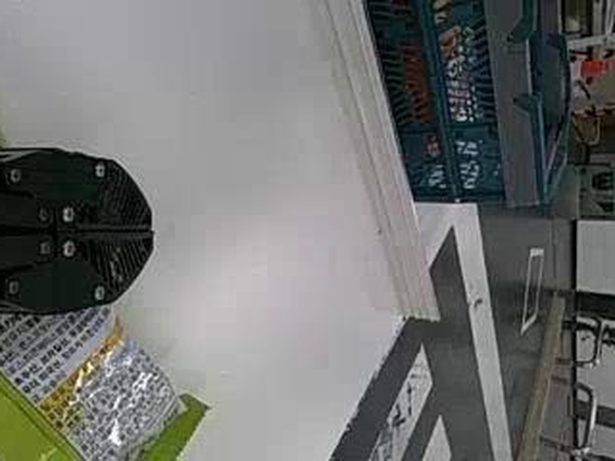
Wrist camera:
Point column 191, row 362 sits 28.6 centimeters from the camera.
Point column 567, row 396 sits 750.2 centimeters from the camera.
Point column 439, row 83 sits 43.4 centimeters from the camera.
Point column 375, row 93 sits 40.9 centimeters from the camera.
